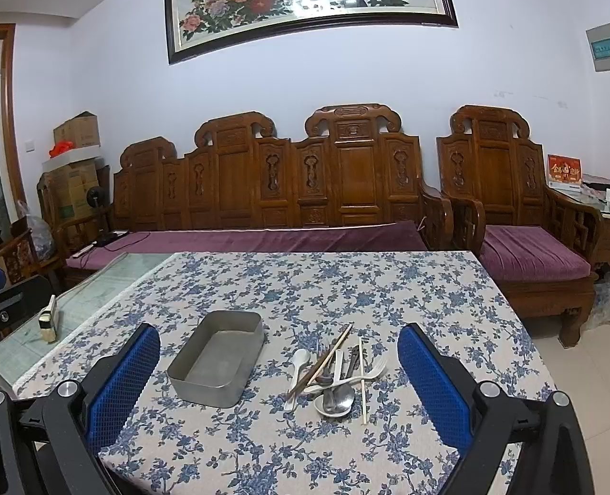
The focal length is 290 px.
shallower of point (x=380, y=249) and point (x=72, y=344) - point (x=72, y=344)
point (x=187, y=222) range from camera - 1.77 meters
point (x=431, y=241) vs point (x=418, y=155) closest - point (x=431, y=241)
